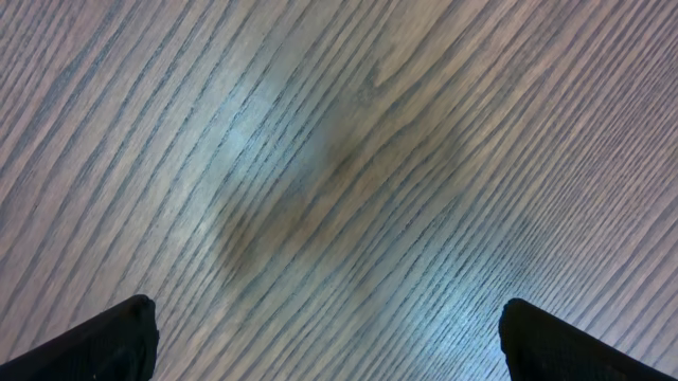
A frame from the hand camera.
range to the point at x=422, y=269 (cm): 17.5
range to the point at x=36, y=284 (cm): 16.8
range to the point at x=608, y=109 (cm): 16.8
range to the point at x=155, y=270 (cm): 16.9
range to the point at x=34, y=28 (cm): 15.3
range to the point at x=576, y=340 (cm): 6.8
